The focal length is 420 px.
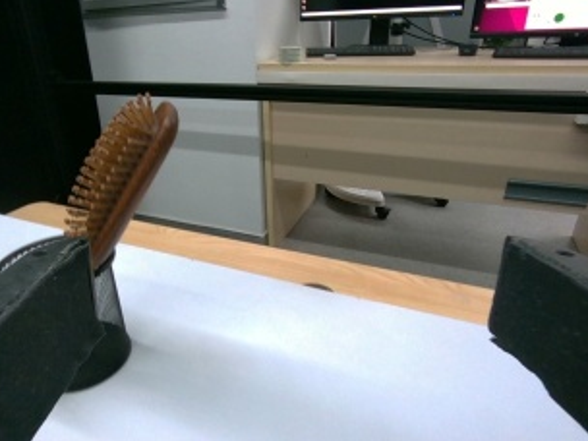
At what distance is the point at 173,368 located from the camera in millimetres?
343

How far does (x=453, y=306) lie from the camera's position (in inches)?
17.97

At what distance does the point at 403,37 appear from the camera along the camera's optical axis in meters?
1.856

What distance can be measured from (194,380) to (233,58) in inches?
50.61

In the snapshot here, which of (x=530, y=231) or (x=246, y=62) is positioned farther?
(x=530, y=231)

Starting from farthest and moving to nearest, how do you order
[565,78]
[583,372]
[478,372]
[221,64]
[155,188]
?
1. [155,188]
2. [221,64]
3. [565,78]
4. [478,372]
5. [583,372]

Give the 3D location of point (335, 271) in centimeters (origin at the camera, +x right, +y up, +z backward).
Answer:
(4.9, -6.2, -51.6)

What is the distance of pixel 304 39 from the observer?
1.781 meters

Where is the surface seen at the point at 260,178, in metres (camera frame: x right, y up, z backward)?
(-0.132, 0.158, -1.596)

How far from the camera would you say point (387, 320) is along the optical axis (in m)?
0.404

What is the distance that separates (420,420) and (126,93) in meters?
1.282

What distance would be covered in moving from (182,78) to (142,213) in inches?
26.36

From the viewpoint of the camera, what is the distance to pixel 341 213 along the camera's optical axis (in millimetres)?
2065

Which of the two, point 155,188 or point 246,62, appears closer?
point 246,62

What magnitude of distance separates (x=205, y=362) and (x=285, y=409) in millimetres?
81

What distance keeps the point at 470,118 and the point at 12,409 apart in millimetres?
1385

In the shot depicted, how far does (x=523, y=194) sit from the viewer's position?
1333 millimetres

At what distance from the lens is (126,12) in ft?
4.830

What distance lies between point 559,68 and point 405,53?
0.477 meters

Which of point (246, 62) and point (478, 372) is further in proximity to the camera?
point (246, 62)

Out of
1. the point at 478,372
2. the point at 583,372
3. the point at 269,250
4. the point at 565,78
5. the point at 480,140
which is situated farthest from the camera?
the point at 480,140

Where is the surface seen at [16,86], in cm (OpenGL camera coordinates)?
(-100.4, 48.8, -142.7)

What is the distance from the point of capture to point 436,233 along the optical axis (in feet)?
6.217
